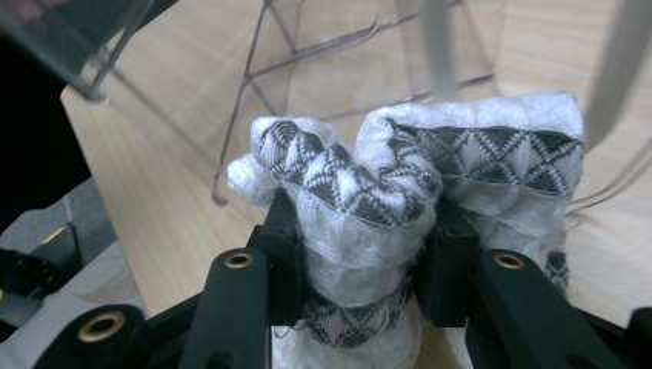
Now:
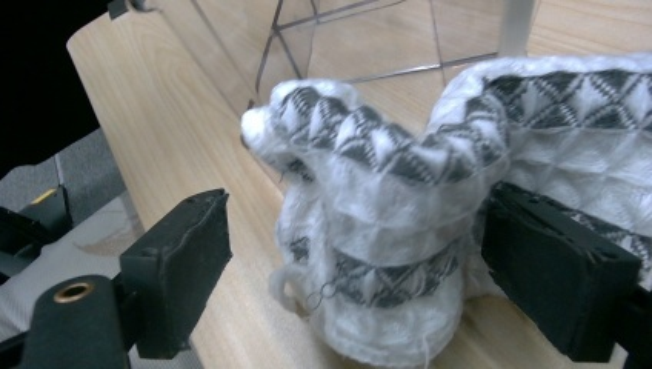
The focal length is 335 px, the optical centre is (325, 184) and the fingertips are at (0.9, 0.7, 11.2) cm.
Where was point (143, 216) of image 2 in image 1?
[133, 266]
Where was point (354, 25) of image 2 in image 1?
[331, 60]
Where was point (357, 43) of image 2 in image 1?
[334, 79]
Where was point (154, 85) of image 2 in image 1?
[143, 135]
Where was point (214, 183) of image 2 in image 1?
[201, 230]
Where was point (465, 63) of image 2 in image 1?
[438, 94]
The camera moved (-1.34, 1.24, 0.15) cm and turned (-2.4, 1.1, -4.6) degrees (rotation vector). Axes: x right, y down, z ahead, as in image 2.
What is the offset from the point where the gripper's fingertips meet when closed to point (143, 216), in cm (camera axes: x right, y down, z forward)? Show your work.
In image 1: (133, 266)
Lens distortion: small, but the point shifts too little to triangulate reliably
Estimated depth ≈ 18.4 cm
Right of the camera = (x - centre x) × depth / focal length = (143 - 325) × 18.4 / 335 = -10.0 cm
Down from the camera = (y - centre y) × depth / focal length = (216 - 184) × 18.4 / 335 = 1.8 cm
From the fingertips = (right, down, depth) - fingertips = (-10.0, 1.8, 18.4) - (0.9, 0.7, 11.2) = (-10.9, 1.1, 7.2) cm
Between the fingers? no
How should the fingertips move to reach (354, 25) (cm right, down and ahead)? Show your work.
In image 1: (331, 60)
Lens distortion: small
Without the rotation = (331, 60) rotated by (2.4, -1.1, 4.6) degrees = (335, 45)
Parallax in y = 45 - 25 = 20 px
Pixels from centre = 45 - 184 = -139 px
Depth = (focal length × move down - pixels from centre × move ahead) / parallax = (335 × 1.24 - (-139) × 0.15) / 20 = (415.4 - (-20.85)) / 20 = 436.25 / 20 = 21.8 cm
Right of the camera = (x - centre x) × depth / focal length = (354 - 325) × 21.8 / 335 = 1.9 cm
Down from the camera = (y - centre y) × depth / focal length = (25 - 184) × 21.8 / 335 = -10.3 cm
From the fingertips = (right, down, depth) - fingertips = (1.9, -10.3, 21.8) - (0.9, 0.7, 11.2) = (1.0, -11.0, 10.6) cm
Between the fingers? no
